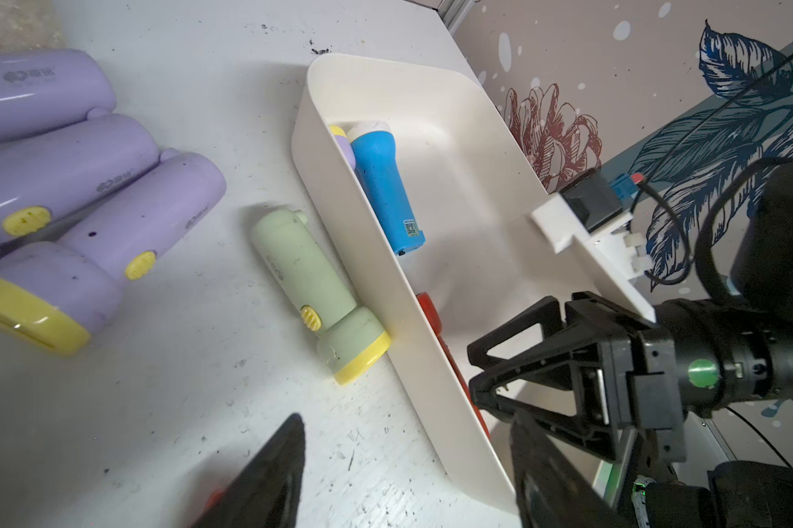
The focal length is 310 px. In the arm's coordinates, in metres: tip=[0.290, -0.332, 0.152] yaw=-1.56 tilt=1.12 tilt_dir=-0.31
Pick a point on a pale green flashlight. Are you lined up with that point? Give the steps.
Pale green flashlight: pixel (316, 286)
Going straight down, the gripper lands at: (286, 439)
Offset right in the picture ≈ -0.006 m (as if seen from straight overhead; perspective puts the point's pixel right of the landing spot)
Offset up in the picture ≈ 0.082 m
Picture right, in the arm's axes = (cos(yaw), sin(yaw)) = (cos(-1.56), sin(-1.56)) = (0.011, -1.000)
Picture up, in the arm's axes = (-sin(yaw), cos(yaw)) = (1.000, 0.011)
Move = offset right · picture right + offset up · picture up = -0.006 · (0.011, -1.000) + 0.082 · (1.000, 0.011) = (0.082, 0.007) m
New position = tip + move = (0.290, -0.332) + (0.082, 0.007) = (0.372, -0.325) m
Length of the move = √(0.082² + 0.007²) = 0.082 m
Lined up (within 0.02 m)? 0.082 ≥ 0.02, so no
